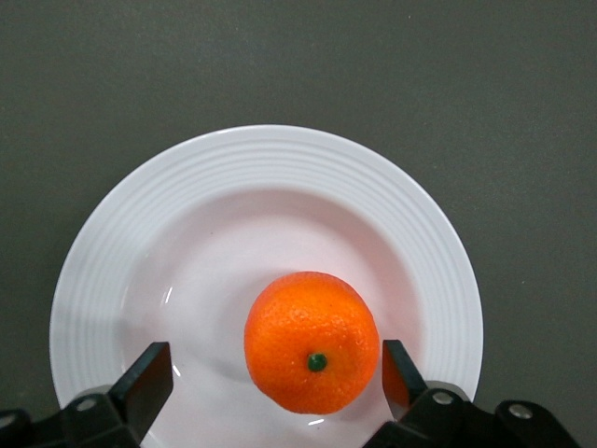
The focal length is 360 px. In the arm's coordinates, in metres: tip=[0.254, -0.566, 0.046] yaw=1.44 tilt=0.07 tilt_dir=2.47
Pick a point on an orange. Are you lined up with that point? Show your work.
Orange: at (312, 341)
Going straight down, the gripper lands at: (278, 364)
Error right in the picture ≈ 0.014 m
Error up in the picture ≈ 0.016 m
Picture right, in the arm's axes = (cos(yaw), sin(yaw)) = (cos(1.44), sin(1.44)) = (0.130, 0.991)
Picture up, in the arm's axes = (-sin(yaw), cos(yaw)) = (-0.991, 0.130)
Move = error right × picture right + error up × picture up = 0.014 × (0.130, 0.991) + 0.016 × (-0.991, 0.130) = (-0.014, 0.016) m
New position = tip + move = (0.254, -0.566) + (-0.014, 0.016) = (0.240, -0.550) m
Distance to move = √((-0.014)² + 0.016²) = 0.021 m
Lined up (within 0.02 m)? 0.021 ≥ 0.02, so no
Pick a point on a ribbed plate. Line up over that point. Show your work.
Ribbed plate: at (262, 187)
Going straight down, the gripper lands at: (278, 364)
Error right in the picture ≈ -0.008 m
Error up in the picture ≈ 0.083 m
Picture right, in the arm's axes = (cos(yaw), sin(yaw)) = (cos(1.44), sin(1.44)) = (0.130, 0.991)
Picture up, in the arm's axes = (-sin(yaw), cos(yaw)) = (-0.991, 0.130)
Move = error right × picture right + error up × picture up = -0.008 × (0.130, 0.991) + 0.083 × (-0.991, 0.130) = (-0.083, 0.003) m
New position = tip + move = (0.254, -0.566) + (-0.083, 0.003) = (0.171, -0.563) m
Distance to move = √((-0.083)² + 0.003²) = 0.083 m
Lined up before the move (within 0.02 m)? 0.083 ≥ 0.02, so no
